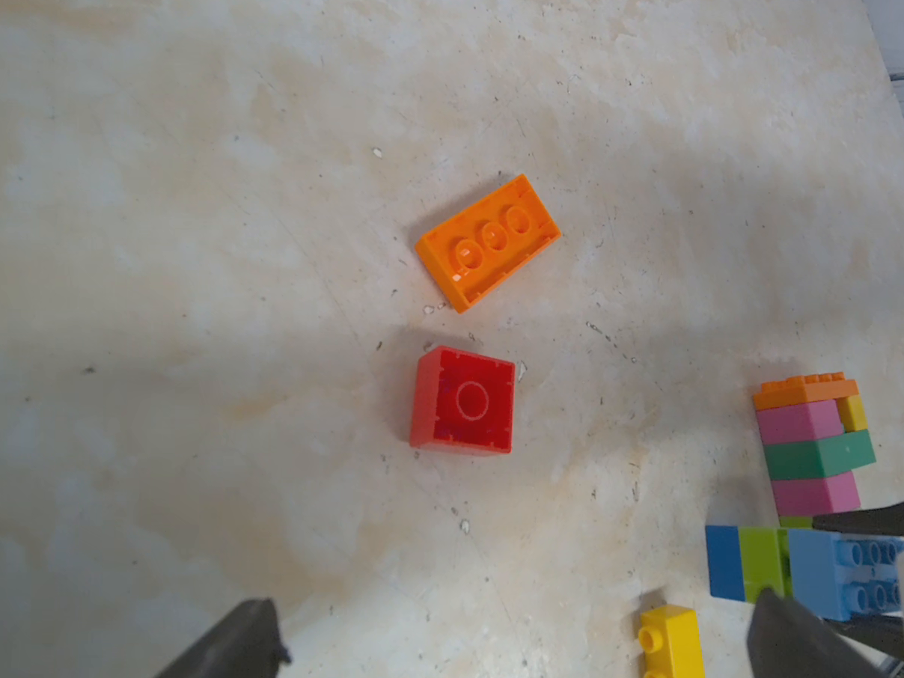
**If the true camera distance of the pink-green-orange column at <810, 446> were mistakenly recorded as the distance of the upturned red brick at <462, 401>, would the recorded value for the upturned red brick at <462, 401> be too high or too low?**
too high

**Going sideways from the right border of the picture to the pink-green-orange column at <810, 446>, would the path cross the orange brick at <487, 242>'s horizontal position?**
no

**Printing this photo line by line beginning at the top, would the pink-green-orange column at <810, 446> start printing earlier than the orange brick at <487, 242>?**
no

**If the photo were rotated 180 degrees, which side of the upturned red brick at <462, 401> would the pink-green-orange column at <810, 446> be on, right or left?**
left

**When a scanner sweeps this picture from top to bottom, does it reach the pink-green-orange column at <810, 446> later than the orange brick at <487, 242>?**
yes

